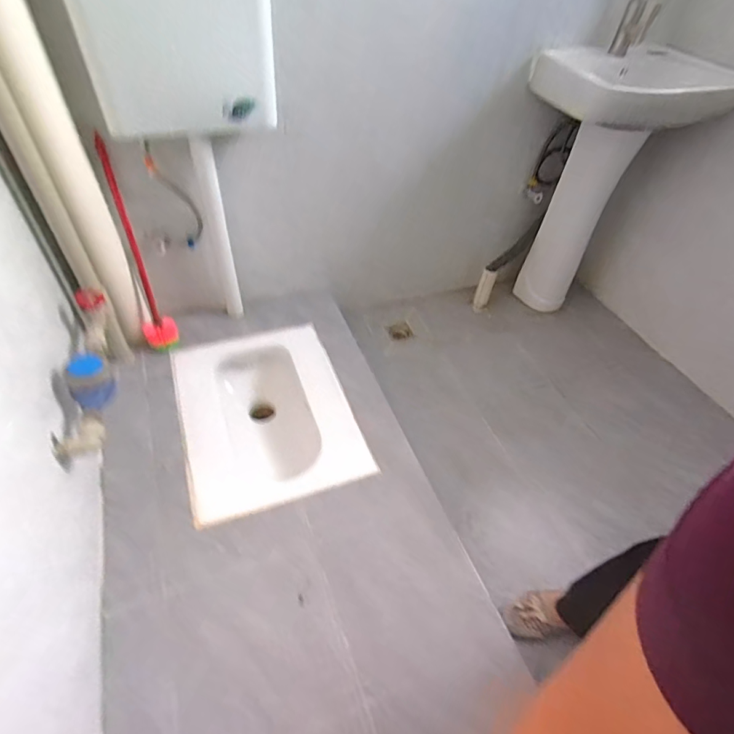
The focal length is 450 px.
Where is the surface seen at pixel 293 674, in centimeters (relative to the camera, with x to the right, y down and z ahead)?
(-13.0, 53.9, 75.7)

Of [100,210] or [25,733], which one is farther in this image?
[100,210]

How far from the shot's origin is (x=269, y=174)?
147.1 centimetres

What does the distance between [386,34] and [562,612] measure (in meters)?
1.580

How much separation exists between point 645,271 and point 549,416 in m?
0.729

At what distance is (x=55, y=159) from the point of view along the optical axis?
3.366 ft

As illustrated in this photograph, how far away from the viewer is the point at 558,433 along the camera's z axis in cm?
138.2

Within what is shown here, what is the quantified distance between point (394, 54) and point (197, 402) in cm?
116.9

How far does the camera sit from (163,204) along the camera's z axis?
123.8 cm

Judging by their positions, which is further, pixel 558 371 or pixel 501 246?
pixel 501 246

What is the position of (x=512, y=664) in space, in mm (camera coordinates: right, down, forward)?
(275, 562, 817)

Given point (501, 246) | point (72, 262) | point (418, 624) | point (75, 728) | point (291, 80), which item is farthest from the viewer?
point (501, 246)

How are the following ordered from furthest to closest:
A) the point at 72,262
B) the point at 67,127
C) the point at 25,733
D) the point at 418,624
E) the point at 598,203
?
the point at 598,203, the point at 72,262, the point at 67,127, the point at 418,624, the point at 25,733

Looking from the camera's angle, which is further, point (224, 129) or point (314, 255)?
point (314, 255)

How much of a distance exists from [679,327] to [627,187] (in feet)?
1.998

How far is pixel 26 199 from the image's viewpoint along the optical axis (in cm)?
100.7

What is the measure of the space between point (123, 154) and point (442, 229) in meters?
1.139

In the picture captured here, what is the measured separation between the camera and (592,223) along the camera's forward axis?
5.258 ft

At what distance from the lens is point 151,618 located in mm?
807

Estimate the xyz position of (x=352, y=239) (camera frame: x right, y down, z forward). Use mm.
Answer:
(-54, -480, 1719)

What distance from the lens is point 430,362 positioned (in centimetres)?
159.2

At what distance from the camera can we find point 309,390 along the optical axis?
123.8cm

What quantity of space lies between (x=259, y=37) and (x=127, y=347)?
87.1 cm
